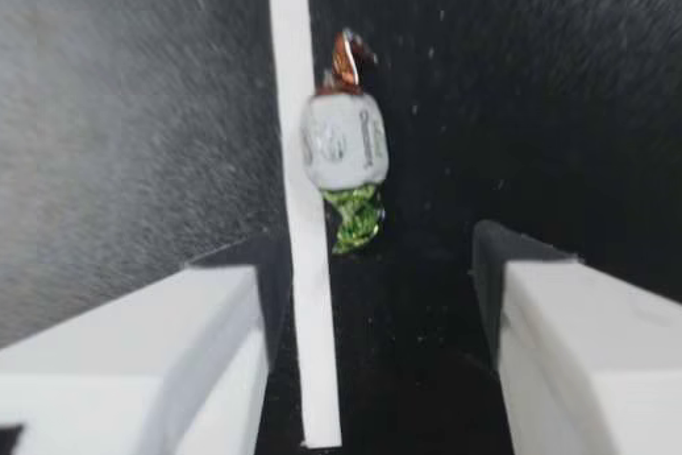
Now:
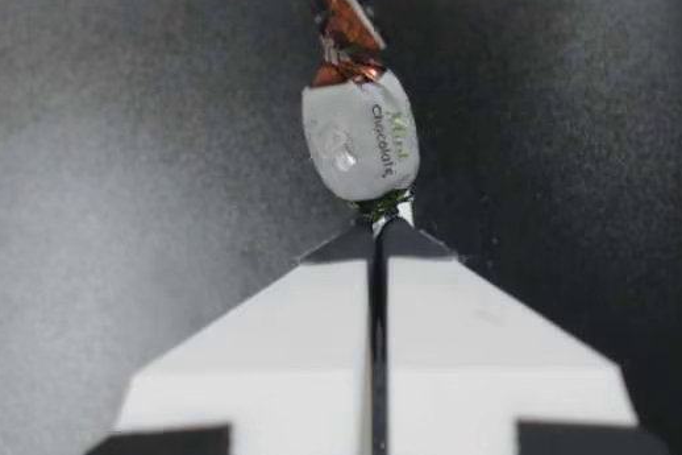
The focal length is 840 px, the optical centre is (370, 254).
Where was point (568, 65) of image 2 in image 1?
out of view
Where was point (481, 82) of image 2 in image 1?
out of view
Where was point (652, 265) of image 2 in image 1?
out of view
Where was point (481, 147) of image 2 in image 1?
out of view
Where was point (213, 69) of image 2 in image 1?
out of view
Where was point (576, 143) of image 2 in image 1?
out of view
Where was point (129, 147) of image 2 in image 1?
out of view
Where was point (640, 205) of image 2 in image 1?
out of view
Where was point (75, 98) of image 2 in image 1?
out of view
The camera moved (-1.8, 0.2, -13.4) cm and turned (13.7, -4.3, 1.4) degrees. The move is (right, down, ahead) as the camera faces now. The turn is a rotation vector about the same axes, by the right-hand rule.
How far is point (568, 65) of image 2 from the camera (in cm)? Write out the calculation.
Same point in image 1: out of view, so can't triangulate
Depth by eye ≈ 35.4 cm
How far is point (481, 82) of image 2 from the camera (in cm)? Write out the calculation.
Same point in image 1: out of view, so can't triangulate
Depth by eye ≈ 35.6 cm
